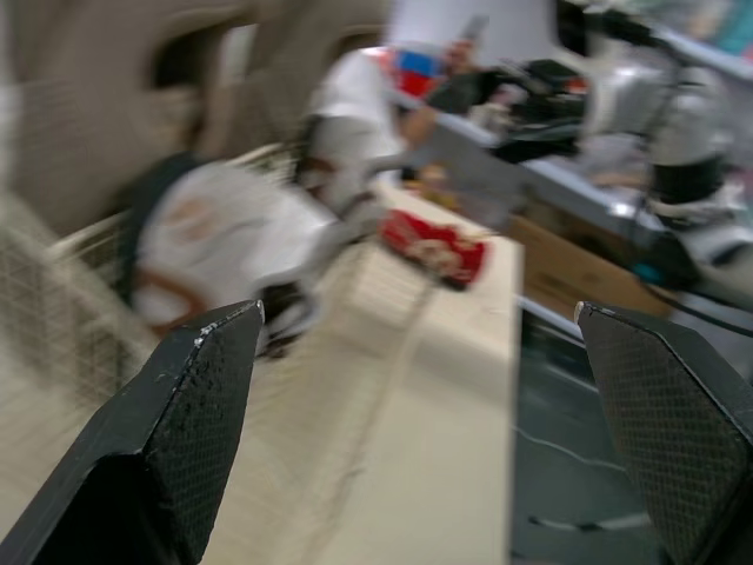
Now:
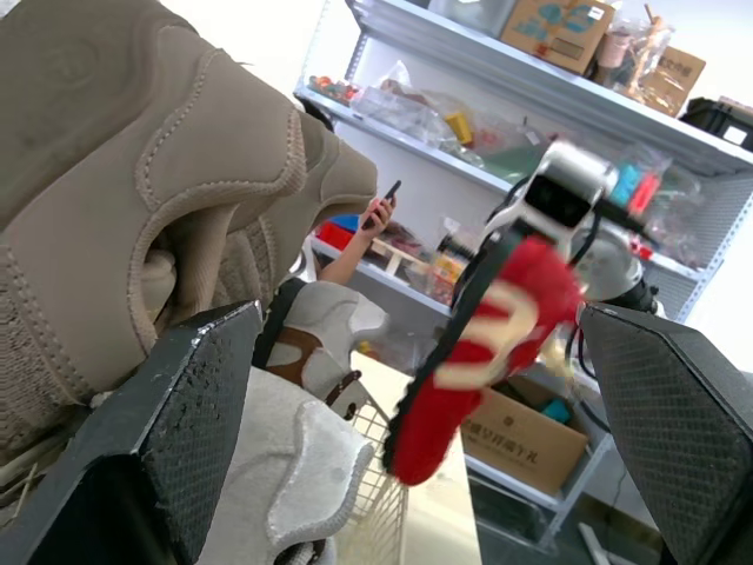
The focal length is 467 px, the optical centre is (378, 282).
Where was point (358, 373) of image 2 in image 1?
[370, 196]
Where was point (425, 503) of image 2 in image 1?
[466, 329]
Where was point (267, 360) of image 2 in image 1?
[295, 184]
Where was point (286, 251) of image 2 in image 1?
[304, 86]
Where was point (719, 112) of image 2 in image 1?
out of view
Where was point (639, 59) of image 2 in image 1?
out of view
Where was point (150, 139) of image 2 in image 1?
out of view
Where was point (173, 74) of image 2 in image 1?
out of view
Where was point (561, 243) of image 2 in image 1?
[578, 66]
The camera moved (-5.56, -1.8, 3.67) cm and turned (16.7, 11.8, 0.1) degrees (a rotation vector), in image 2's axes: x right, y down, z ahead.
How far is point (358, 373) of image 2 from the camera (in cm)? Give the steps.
Match in image 1: (370, 196)
Lens distortion: small
Corrected for the turn = (370, 196) rotated by (-16.7, -11.8, -0.1) degrees = (272, 333)
Disparity in x = 272 - 358 = -86 px
Pixels from centre = 272 - 378 = -106 px
Depth = (focal length · move right - pixels from centre · move ahead) / disparity = (467 · (-5.56) - (-106) · 3.67) / (-86) = (-2596.52 - (-389.02)) / (-86) = -2207.5 / (-86) = 25.7 cm
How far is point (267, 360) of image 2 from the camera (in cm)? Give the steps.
Match in image 1: (295, 184)
Lens distortion: small
Corrected for the turn = (295, 184) rotated by (-16.7, -11.8, -0.1) degrees = (192, 321)
Disparity in x = 192 - 267 = -75 px
Pixels from centre = 192 - 378 = -186 px
Depth = (focal length · move right - pixels from centre · move ahead) / disparity = (467 · (-5.56) - (-186) · 3.67) / (-75) = (-2596.52 - (-682.62)) / (-75) = -1913.9 / (-75) = 25.5 cm
